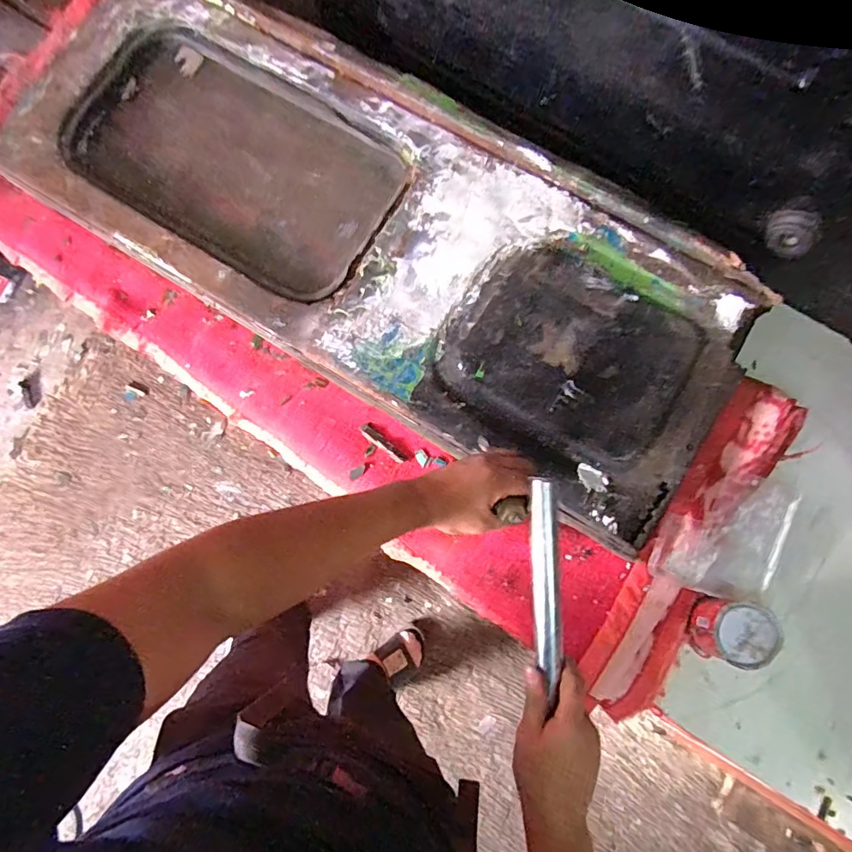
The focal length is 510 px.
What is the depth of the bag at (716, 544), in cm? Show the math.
Endpoints: (654, 546), (784, 545)
Real size ≈ 16.0 cm
Apparent size = √((784 − 654)² + (546 − 545)²) = 130 px
Distance = focal length × real size / apparent size = 510 × 16.0 / 130 = 62.8 cm
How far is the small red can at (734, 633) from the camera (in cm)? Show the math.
Endpoints: (689, 615), (781, 648)
Real size ≈ 11.3 cm
Apparent size = √((781 − 689)² + (648 − 615)²) = 98 px
Distance = focal length × real size / apparent size = 510 × 11.3 / 98 = 58.8 cm
